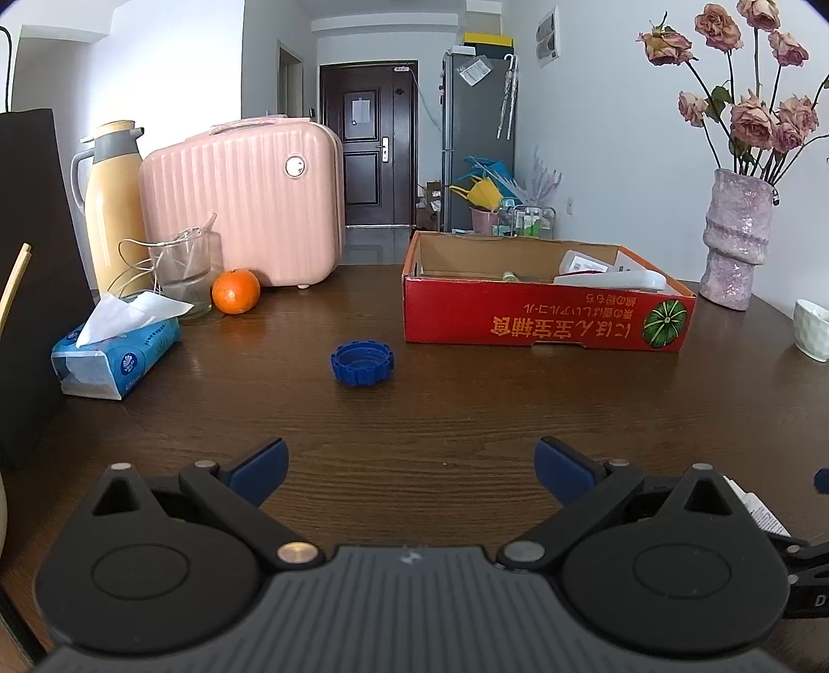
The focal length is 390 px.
To look directly at the tissue pack, should a person facing the camera head-on turn right or left?

Right

Poking the tissue pack so it drifts away from the blue ridged bottle cap @ x=358, y=363: right or left side, as the camera sees it?

Right

If the camera pans right, will the pink case @ x=272, y=180 drift toward the middle of the frame?

No

